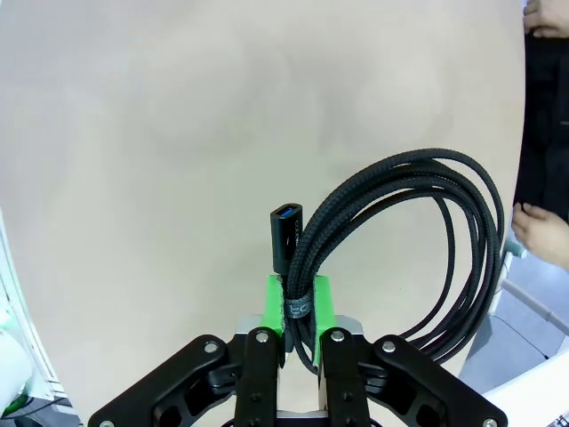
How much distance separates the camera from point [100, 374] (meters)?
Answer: Approximately 0.314 meters.
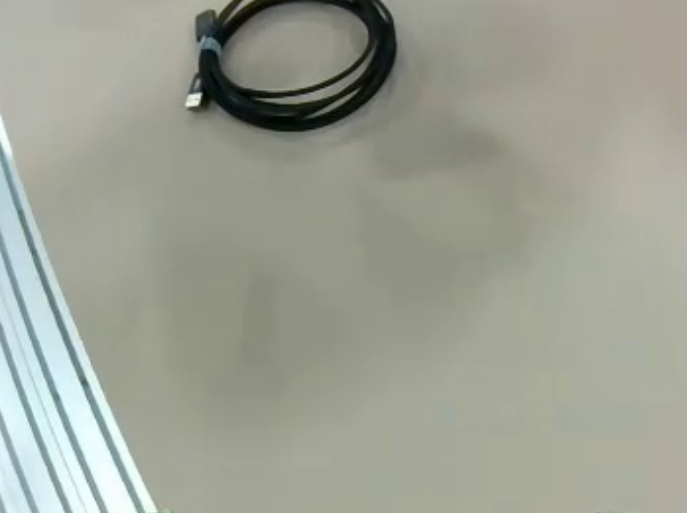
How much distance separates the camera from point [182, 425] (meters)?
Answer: Approximately 0.436 meters.
